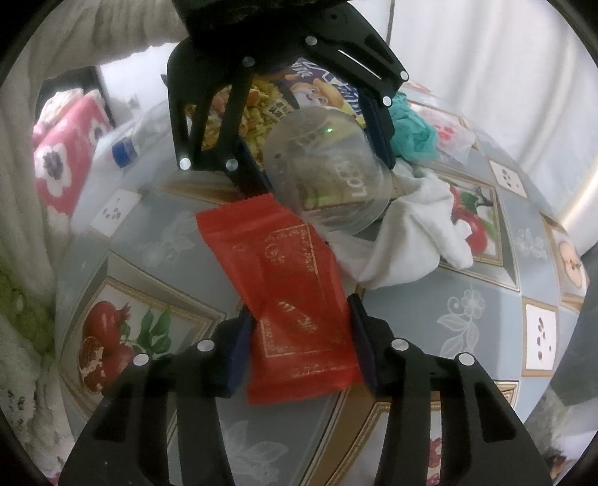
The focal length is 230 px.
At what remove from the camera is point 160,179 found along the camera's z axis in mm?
191

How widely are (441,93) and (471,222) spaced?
3.390 feet

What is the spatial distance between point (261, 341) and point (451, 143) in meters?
0.309

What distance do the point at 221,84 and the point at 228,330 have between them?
12.1 cm

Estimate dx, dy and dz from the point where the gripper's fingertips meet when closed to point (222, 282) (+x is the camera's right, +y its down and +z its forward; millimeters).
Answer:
(-52, -16, 8)

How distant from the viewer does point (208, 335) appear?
0.119 metres

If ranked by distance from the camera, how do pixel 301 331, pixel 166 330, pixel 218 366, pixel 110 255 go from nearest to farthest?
pixel 218 366 → pixel 301 331 → pixel 166 330 → pixel 110 255

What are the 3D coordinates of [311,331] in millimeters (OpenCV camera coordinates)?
(3, 36, 99)

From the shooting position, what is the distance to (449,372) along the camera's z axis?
62mm

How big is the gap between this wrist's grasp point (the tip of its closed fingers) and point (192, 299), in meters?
0.071

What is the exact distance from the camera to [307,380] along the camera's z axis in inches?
3.61

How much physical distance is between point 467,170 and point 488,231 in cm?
8.9

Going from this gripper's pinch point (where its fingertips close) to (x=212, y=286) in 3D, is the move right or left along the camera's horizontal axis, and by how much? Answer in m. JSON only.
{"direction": "left", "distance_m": 0.058}

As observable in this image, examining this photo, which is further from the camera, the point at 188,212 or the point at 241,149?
the point at 188,212

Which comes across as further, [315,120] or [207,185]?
[207,185]

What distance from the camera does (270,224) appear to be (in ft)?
0.335

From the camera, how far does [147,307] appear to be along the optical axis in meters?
0.126

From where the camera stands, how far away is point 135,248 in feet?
0.489

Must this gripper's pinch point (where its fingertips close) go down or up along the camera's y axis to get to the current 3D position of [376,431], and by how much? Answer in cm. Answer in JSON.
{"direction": "down", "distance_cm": 6.0}

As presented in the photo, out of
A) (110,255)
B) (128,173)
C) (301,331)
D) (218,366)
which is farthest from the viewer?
(128,173)

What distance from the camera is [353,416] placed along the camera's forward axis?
3.79 inches

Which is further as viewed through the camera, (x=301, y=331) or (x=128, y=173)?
(x=128, y=173)

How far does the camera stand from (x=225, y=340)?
0.081 meters

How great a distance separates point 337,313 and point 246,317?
4.1cm

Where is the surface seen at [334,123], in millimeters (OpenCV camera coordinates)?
(17, -71, 117)

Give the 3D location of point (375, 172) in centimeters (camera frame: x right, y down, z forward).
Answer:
(4.3, -4.6, 12.9)

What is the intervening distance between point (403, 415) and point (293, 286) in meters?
0.070
